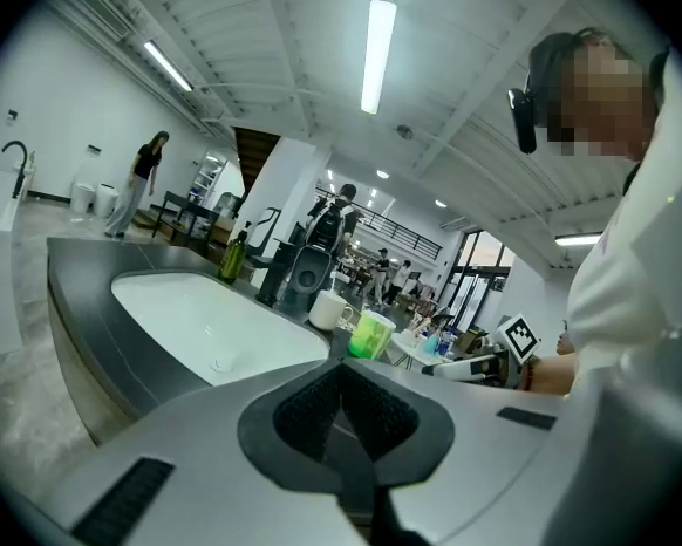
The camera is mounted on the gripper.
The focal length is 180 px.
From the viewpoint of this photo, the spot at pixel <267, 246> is 2.57m away.
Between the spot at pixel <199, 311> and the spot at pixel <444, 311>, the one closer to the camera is the spot at pixel <199, 311>.
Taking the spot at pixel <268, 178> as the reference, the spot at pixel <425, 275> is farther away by 2.20m.
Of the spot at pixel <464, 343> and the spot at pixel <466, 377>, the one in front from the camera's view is the spot at pixel <466, 377>.
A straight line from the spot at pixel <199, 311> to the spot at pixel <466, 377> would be 0.47m long.
